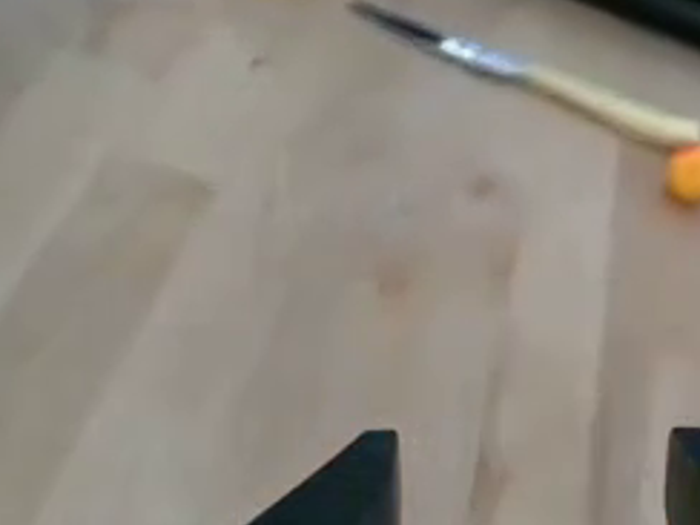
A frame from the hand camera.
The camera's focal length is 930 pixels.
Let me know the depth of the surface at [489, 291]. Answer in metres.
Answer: 0.423 m
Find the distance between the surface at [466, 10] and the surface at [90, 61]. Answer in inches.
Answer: 9.2 in
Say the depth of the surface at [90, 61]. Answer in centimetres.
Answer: 45.6 cm
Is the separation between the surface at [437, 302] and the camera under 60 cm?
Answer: yes
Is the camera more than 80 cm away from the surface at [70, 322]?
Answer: no
